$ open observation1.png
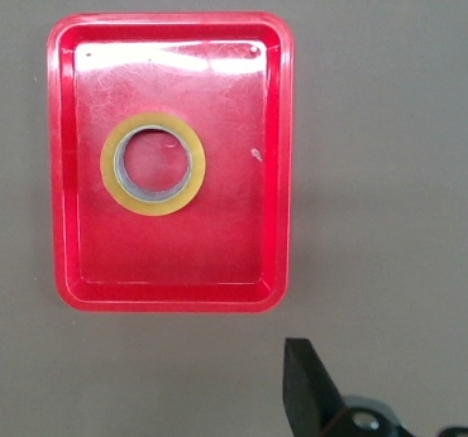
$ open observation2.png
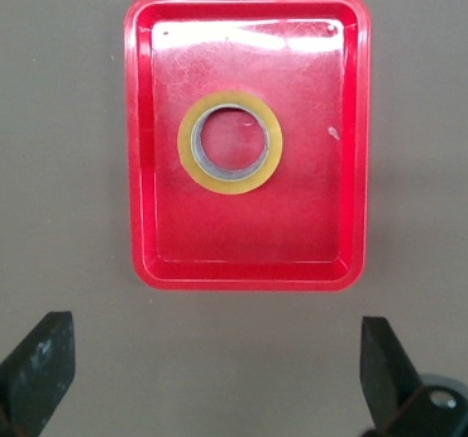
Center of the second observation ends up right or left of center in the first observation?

left

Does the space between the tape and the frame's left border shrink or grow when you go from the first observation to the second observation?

grow

